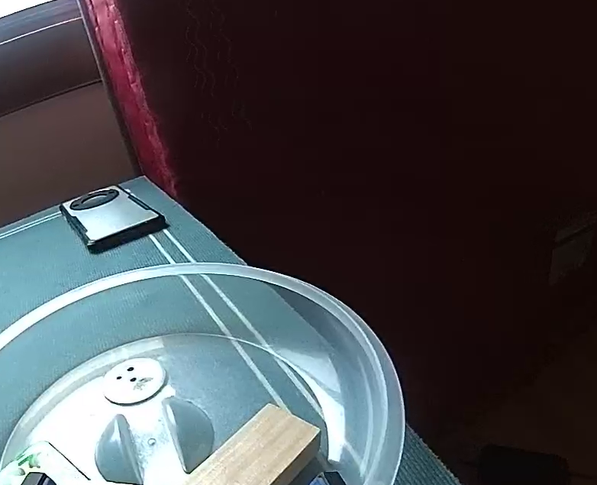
Camera distance of point (195, 405)?
Approximately 221 mm.

For point (427, 387) and point (55, 2), whose distance to the camera is larger?
Point (427, 387), by depth.

how far apart point (427, 387) and point (276, 389)
Close to 683 mm.

Find which of point (276, 389) and point (174, 324) lies farther from the camera.
Point (174, 324) is further away.

Estimate how far from the lens point (122, 8) is.
About 417 mm from the camera.

what is distance between point (174, 324) and point (195, 405)
About 77 mm apart.

